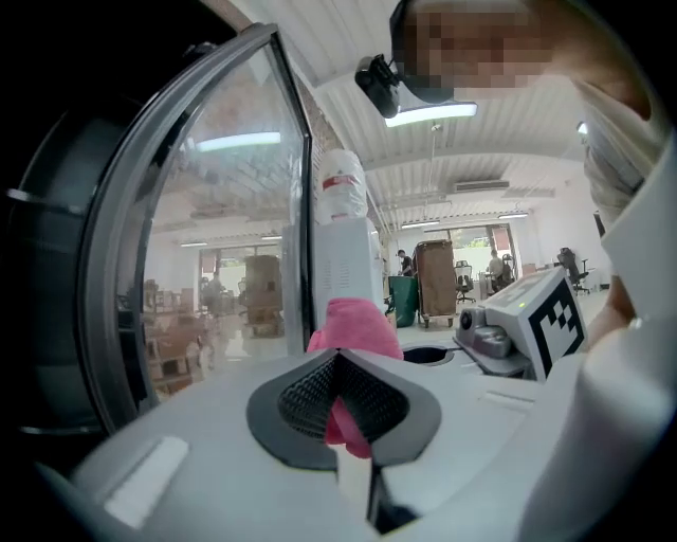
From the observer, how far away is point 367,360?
0.087 metres

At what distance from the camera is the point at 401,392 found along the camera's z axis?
0.176 feet

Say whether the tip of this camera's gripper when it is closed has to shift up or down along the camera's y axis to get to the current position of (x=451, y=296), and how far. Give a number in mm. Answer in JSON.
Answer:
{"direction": "down", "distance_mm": 269}

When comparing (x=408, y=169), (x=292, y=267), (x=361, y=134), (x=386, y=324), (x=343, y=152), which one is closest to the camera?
(x=386, y=324)

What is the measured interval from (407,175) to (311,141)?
11.118ft

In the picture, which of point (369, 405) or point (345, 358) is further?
point (345, 358)

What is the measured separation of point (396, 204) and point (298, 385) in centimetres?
447.3

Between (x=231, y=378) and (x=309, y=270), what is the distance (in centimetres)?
32.2

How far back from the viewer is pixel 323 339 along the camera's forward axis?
5.38 inches

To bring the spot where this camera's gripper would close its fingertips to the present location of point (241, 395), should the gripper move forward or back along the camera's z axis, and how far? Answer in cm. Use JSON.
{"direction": "back", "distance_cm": 6.2}

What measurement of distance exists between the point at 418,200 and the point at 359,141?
229.8 cm

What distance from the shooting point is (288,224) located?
0.335 meters

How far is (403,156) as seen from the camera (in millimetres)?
2473

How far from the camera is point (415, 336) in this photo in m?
1.623

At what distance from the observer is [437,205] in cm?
389.2

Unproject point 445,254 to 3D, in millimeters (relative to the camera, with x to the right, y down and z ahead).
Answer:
(1248, -171, 1671)

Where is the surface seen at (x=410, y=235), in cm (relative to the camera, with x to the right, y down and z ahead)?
(221.5, -104.7, 466.2)

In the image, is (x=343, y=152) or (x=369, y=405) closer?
(x=369, y=405)

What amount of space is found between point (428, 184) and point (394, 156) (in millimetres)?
1332

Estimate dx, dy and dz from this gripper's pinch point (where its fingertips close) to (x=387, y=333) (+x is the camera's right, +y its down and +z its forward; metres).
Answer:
(0.035, 0.004, 0.023)

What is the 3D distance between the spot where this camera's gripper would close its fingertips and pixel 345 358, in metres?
0.017

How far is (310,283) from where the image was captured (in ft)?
1.227

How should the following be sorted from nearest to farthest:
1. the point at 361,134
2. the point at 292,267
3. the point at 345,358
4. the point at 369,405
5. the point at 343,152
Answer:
the point at 369,405
the point at 345,358
the point at 292,267
the point at 343,152
the point at 361,134

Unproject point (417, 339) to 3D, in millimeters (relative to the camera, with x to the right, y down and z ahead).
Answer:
(821, 744, 1511)

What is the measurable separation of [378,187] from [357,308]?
3996mm

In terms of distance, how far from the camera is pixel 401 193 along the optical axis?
12.164ft

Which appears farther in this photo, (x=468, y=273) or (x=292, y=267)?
(x=468, y=273)
